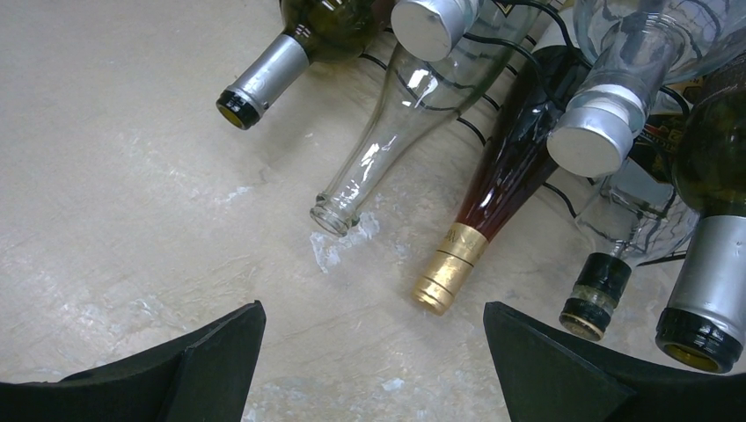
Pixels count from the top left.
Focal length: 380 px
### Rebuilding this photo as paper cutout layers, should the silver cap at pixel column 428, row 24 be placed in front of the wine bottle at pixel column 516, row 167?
yes

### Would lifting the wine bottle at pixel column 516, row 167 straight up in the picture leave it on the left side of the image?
no

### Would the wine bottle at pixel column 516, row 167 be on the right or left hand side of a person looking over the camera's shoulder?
right

